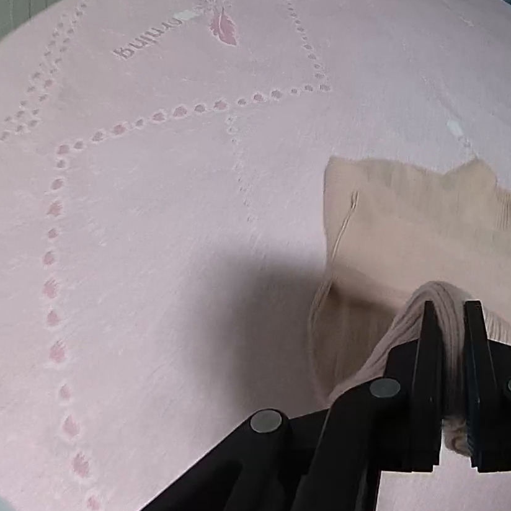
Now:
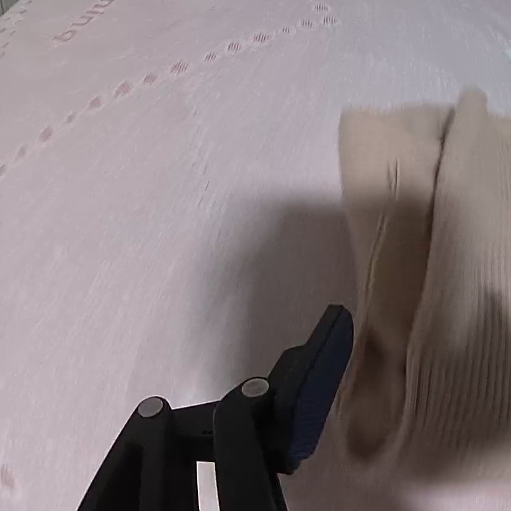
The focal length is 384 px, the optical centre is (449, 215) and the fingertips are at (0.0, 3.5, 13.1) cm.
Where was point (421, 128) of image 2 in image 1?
[378, 173]
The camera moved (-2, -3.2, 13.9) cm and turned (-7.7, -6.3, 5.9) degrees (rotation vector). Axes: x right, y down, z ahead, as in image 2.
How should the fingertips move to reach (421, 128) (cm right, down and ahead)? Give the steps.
Same point in image 1: (378, 173)
Lens distortion: small
Corrected for the turn = (378, 173) rotated by (7.7, 6.3, -5.9) degrees = (413, 126)
Shift in x = 413 - 421 = -8 px, too small to triangulate
Depth: about 23.9 cm
Right of the camera = (x - centre x) * depth / focal length = (421 - 449) * 23.9 / 384 = -1.7 cm
Down from the camera = (y - centre y) * depth / focal length = (128 - 215) * 23.9 / 384 = -5.4 cm
Offset = (right, down, depth) - fingertips = (-1.7, -5.4, 23.9) - (0.0, 3.5, 13.1) = (-1.7, -8.9, 10.8) cm
Between the fingers? no
